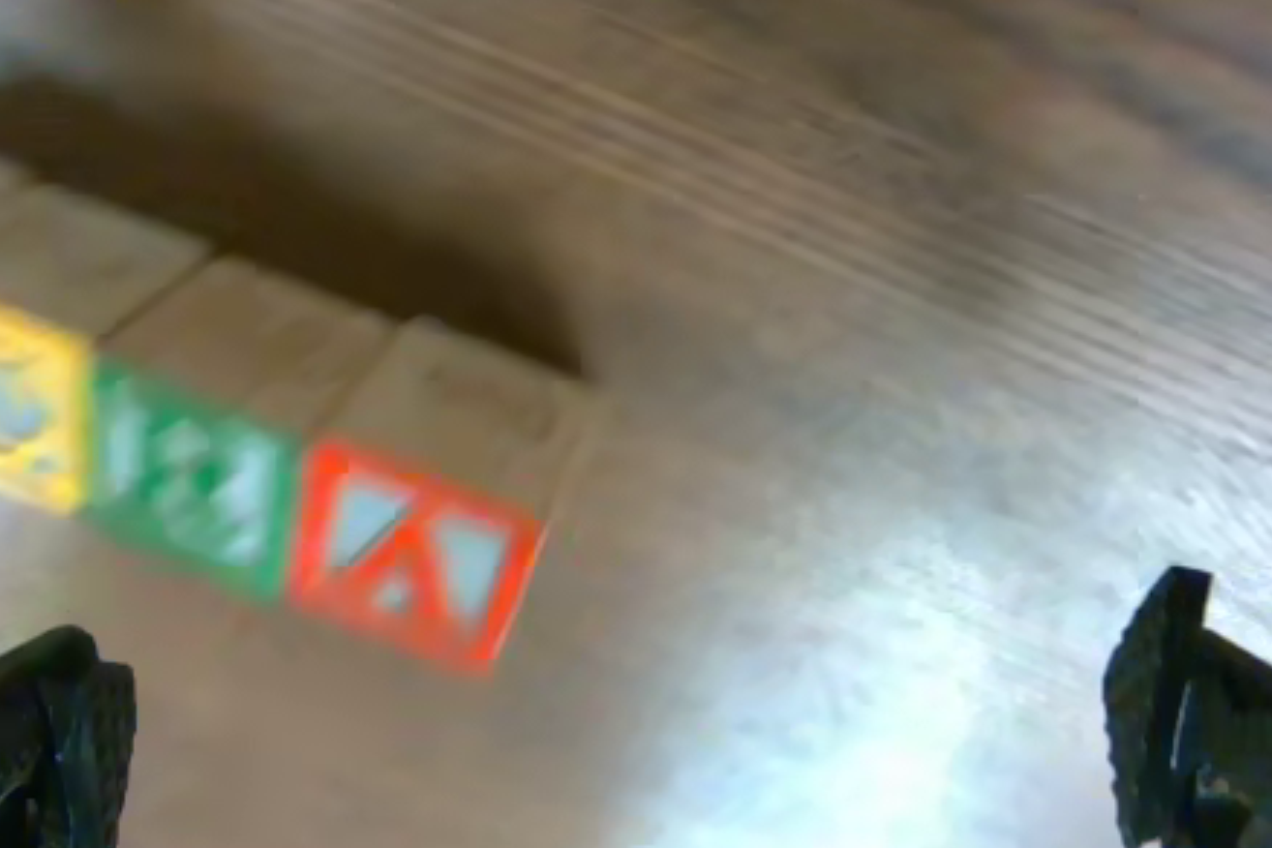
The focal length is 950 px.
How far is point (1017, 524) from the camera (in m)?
0.130
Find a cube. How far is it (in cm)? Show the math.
Position in the image: (454, 437)
Opposite edges: (371, 632), (492, 346)
Span in pixels = √((492 − 371)² + (632 − 346)²) = 311 px
Real span ≈ 4.2 cm
Depth = focal length × real span ÷ span in pixels = 950 × 4.2 ÷ 311 = 12.8 cm
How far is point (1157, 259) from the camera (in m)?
0.108
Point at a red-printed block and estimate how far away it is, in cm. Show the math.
Position in the image: (416, 553)
Opposite edges: (301, 515), (519, 603)
Span in pixels = √((519 − 301)² + (603 − 515)²) = 235 px
Real span ≈ 3.0 cm
Depth = focal length × real span ÷ span in pixels = 950 × 3.0 ÷ 235 = 12.1 cm
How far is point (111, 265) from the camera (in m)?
0.130
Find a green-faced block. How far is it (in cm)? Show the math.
Position in the image: (190, 466)
Opposite edges: (94, 440), (288, 526)
Span in pixels = √((288 − 94)² + (526 − 440)²) = 212 px
Real span ≈ 2.8 cm
Depth = focal length × real span ÷ span in pixels = 950 × 2.8 ÷ 212 = 12.5 cm
